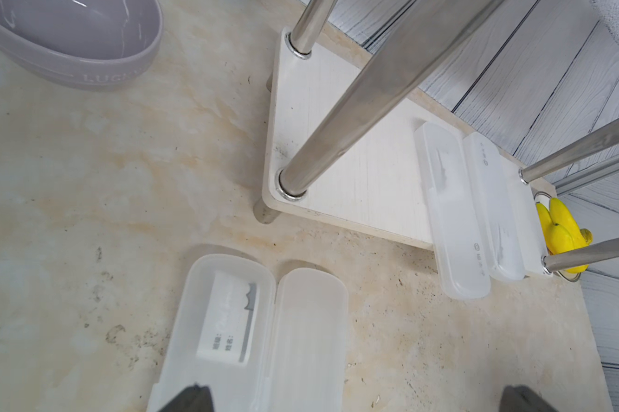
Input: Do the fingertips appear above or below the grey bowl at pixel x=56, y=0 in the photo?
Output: below
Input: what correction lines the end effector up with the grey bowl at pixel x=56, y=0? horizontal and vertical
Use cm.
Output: left by 22.9 centimetres, up by 12.1 centimetres
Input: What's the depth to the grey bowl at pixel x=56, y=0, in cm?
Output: about 24.5 centimetres
